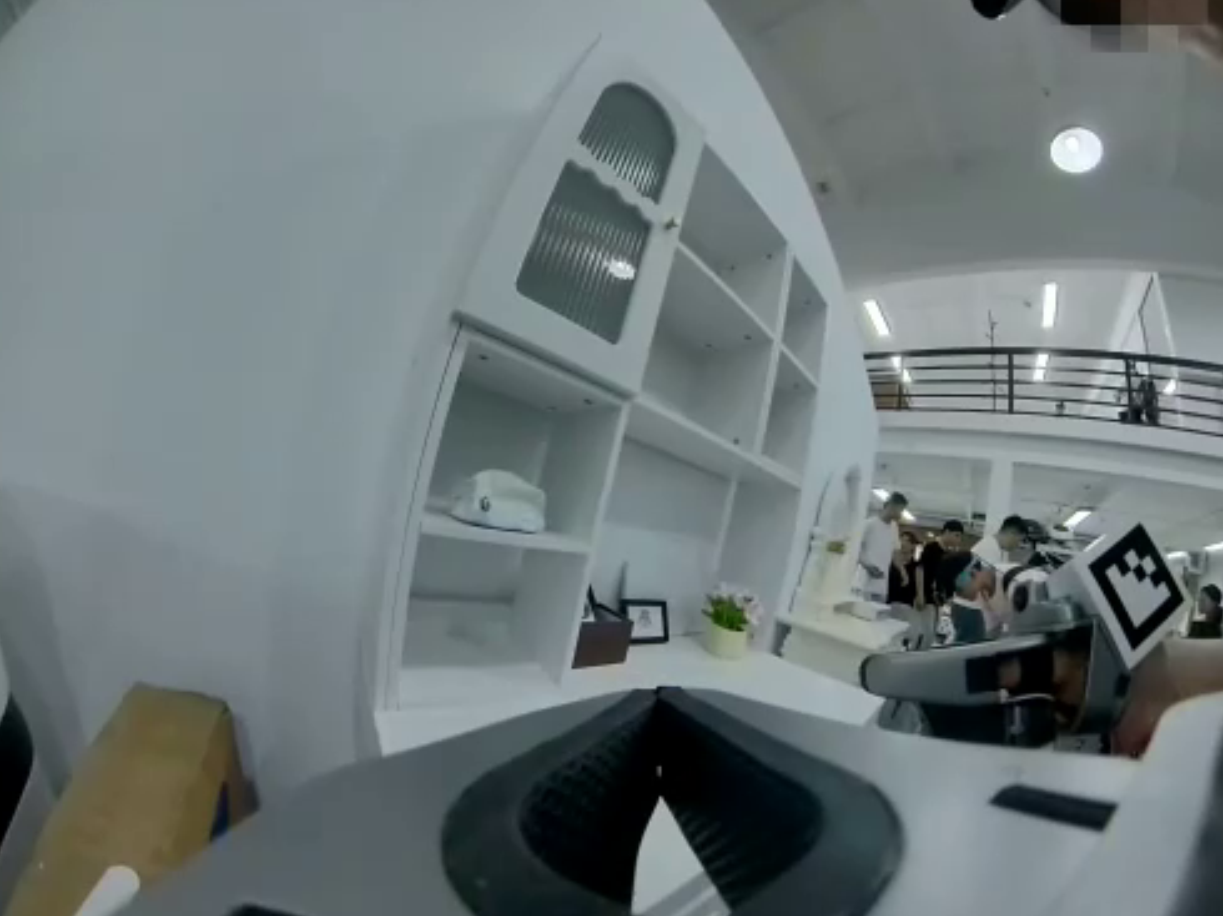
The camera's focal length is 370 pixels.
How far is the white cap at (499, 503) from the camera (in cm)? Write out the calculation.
Actual size ≈ 8.4 cm
Edge pixels: (496, 528), (504, 469)
Size in the image = √((504 - 496)² + (528 - 469)²) = 60 px
Depth = focal length × actual size / size in the image = 370 × 8.4 / 60 = 51.8 cm
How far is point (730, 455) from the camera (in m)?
0.864
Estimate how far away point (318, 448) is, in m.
0.492
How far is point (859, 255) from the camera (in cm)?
426.9
